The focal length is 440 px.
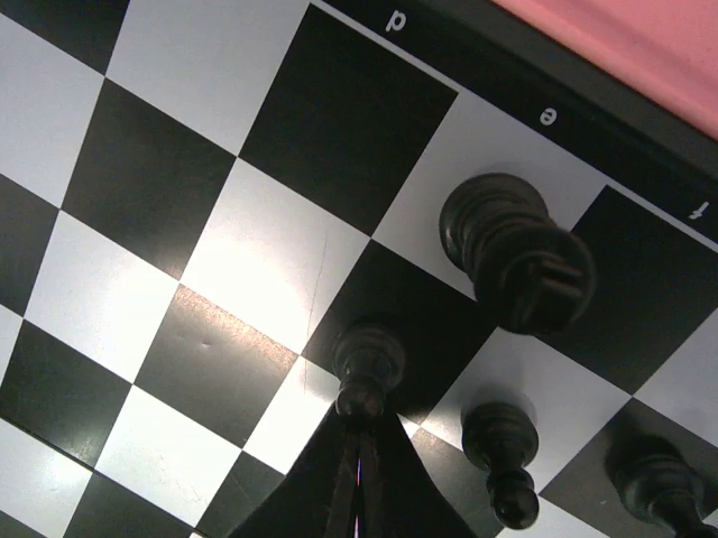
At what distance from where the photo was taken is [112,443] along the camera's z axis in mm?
114

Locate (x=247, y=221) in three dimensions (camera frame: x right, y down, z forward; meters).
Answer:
(-0.024, -0.010, 0.092)

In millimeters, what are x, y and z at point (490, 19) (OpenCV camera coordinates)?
(23, -43, 76)

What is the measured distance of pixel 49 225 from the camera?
3.92 inches

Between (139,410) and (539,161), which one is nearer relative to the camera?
(539,161)

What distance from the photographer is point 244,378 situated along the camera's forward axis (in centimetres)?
10.3

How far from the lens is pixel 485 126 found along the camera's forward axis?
0.263 feet

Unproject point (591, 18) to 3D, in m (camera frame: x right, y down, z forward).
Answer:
(0.044, -0.048, 0.083)

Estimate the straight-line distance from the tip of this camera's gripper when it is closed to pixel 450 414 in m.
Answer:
0.019

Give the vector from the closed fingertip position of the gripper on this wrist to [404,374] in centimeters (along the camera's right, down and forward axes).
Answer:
(0.9, -1.0, 0.1)

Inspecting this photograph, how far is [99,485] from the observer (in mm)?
119

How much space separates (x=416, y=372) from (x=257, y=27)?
0.250ft

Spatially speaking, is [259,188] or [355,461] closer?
[355,461]

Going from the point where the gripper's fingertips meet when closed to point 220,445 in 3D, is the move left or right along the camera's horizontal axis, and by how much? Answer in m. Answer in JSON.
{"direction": "left", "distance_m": 0.036}

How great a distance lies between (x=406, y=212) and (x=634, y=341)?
5.2 cm

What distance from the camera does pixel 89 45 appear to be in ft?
0.285

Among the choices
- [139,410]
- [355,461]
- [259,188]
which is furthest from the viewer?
[139,410]

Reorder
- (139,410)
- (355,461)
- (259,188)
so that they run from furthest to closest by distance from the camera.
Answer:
1. (139,410)
2. (259,188)
3. (355,461)

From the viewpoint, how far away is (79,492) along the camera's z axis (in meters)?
0.121

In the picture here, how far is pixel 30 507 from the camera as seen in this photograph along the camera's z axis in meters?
0.126

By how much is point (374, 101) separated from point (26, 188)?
0.264ft

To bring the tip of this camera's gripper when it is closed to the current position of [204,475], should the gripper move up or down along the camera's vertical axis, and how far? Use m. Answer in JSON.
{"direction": "down", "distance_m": 0.020}

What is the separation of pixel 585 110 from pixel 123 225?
0.315 feet

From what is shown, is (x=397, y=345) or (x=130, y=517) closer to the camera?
(x=397, y=345)

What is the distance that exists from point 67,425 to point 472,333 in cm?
10.7

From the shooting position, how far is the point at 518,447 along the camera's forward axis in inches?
3.42

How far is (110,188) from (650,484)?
0.423 ft
